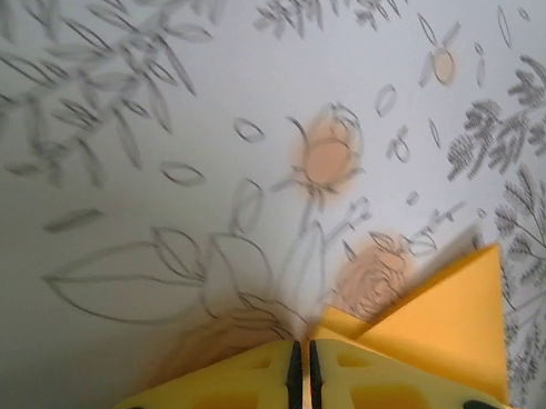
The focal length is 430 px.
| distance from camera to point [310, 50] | 90 mm |
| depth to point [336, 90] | 95 mm |
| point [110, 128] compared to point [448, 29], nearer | Point [110, 128] |
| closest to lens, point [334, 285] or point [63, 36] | Point [63, 36] |
